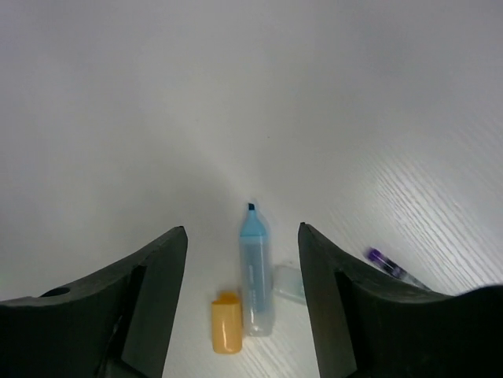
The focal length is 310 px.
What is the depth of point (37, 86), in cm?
28.2
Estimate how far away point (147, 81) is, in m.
0.268
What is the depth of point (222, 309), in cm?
24.1
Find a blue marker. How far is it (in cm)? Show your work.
Position in the image: (254, 238)
Opposite edges: (252, 204), (259, 336)
Apparent span = √((259 − 252)² + (336 − 204)²) = 132 px
Actual span ≈ 10.8 cm
Depth = focal length × actual span ÷ apparent span = 310 × 10.8 ÷ 132 = 25.4 cm
